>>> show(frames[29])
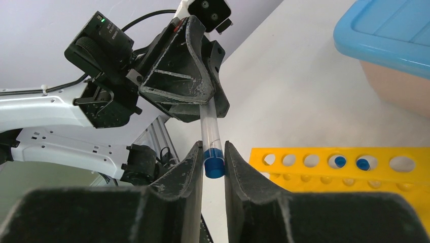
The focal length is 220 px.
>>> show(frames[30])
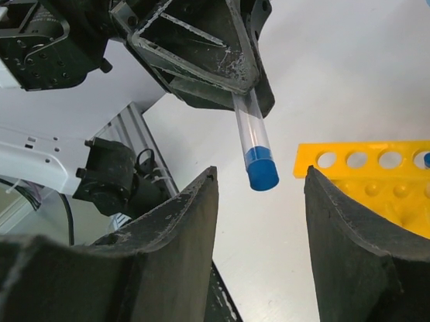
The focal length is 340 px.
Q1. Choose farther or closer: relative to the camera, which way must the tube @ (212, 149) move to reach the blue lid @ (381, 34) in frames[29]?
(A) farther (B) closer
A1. A

